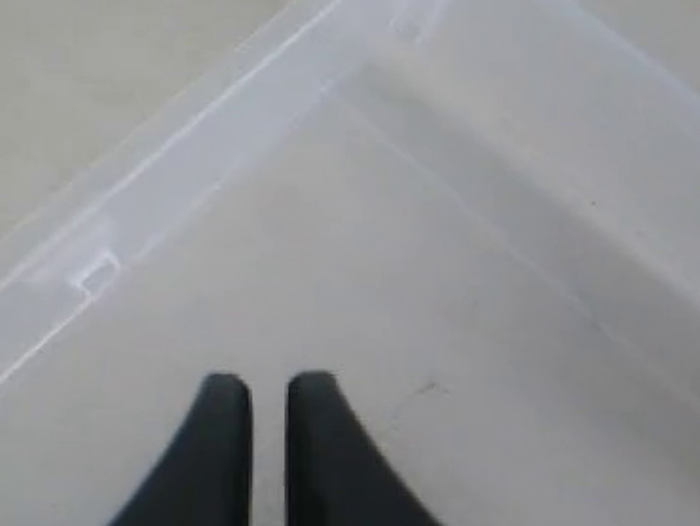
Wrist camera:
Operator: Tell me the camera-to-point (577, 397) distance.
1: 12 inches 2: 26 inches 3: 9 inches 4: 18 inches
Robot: 1
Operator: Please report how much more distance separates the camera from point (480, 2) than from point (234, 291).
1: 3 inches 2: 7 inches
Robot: 1
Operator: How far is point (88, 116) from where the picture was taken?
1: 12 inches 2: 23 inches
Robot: 1
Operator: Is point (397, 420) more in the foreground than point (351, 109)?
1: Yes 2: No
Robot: 1
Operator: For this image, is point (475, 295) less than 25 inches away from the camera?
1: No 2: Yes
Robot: 2
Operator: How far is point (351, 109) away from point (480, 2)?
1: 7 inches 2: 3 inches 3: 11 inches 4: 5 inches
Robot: 2
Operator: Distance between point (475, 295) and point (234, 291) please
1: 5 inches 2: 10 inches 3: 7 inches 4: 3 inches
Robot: 4
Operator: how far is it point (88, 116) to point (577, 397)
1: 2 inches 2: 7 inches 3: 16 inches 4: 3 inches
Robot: 2
